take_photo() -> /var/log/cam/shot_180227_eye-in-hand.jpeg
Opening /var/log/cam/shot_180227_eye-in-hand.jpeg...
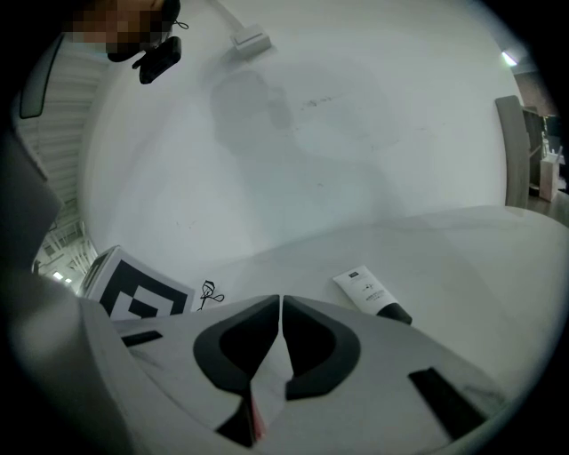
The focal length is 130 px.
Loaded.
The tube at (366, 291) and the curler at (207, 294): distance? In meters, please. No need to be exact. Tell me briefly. Somewhere around 0.36 meters.
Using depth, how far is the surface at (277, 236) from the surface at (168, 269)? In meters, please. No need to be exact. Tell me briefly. roughly 0.60 meters
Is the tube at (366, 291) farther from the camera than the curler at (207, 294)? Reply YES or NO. NO
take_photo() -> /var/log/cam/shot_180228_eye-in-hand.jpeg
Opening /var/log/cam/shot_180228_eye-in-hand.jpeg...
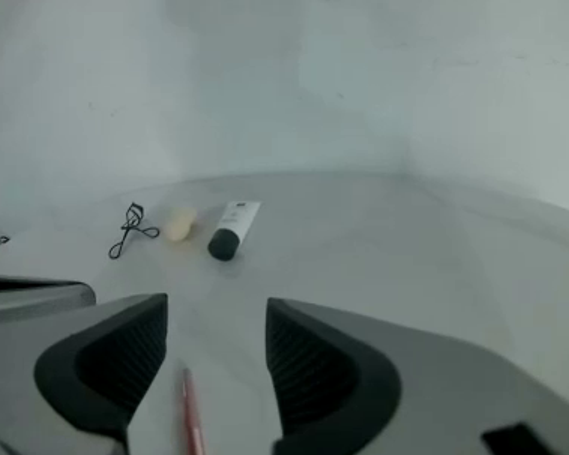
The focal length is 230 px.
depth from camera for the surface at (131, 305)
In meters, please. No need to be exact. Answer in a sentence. The camera is 0.09 meters from the surface at (131, 305).
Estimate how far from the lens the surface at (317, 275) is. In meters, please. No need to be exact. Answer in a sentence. The surface at (317, 275) sits about 0.24 meters away.
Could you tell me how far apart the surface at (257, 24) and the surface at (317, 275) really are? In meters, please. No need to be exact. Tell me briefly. Somewhere around 0.34 meters.
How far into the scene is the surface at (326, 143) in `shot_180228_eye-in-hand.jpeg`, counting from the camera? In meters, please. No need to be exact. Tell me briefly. Around 0.36 meters.
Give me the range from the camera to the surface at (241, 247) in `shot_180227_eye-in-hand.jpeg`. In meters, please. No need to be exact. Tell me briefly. About 0.40 meters from the camera.
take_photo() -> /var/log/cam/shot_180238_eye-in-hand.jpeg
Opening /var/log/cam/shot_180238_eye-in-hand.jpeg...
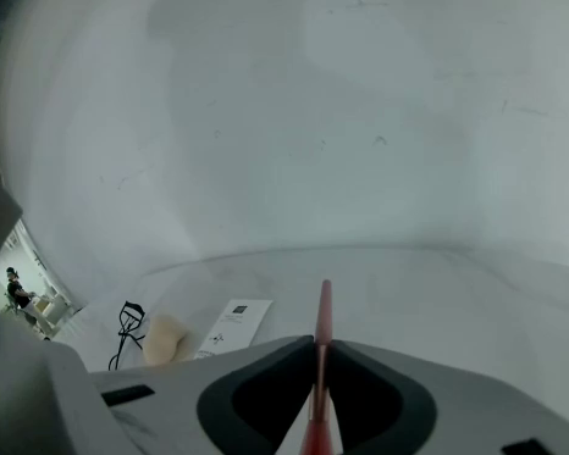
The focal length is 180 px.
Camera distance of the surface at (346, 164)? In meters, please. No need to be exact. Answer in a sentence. The depth is 0.18 meters.
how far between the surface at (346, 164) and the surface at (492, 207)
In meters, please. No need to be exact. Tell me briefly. Around 0.19 meters, point to point.
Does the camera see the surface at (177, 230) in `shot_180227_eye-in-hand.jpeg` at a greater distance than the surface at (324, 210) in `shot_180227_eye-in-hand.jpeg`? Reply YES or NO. YES
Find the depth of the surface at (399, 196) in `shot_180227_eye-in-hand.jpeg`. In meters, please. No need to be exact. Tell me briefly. 0.28 meters.
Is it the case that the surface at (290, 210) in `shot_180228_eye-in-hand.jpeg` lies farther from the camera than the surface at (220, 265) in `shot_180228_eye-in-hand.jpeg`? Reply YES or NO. YES
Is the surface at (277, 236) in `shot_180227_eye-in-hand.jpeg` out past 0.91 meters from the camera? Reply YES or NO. NO
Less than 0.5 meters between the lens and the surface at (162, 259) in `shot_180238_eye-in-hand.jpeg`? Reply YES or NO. YES
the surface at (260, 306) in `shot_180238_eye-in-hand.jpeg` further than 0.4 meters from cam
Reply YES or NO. NO
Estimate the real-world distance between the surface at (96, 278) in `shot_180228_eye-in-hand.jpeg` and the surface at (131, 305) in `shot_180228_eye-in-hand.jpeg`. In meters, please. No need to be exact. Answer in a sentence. I'd say 0.24 meters.
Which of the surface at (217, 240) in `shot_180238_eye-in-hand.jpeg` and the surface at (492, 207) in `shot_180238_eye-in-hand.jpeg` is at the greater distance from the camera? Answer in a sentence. The surface at (217, 240) in `shot_180238_eye-in-hand.jpeg` is further away.
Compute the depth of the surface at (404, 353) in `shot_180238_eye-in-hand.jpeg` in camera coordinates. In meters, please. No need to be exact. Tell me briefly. 0.10 meters, roughly.
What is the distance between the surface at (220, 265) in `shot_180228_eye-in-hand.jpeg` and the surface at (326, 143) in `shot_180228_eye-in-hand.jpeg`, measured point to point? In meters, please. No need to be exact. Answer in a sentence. It's about 0.25 meters.
